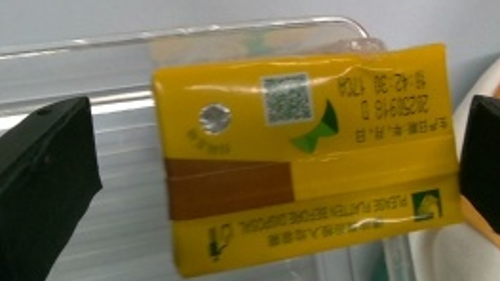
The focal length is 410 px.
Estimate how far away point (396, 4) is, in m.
0.221
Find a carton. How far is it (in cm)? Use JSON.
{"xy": [308, 166], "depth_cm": 9.9}
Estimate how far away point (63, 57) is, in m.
0.183
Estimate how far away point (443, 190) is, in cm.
9.1
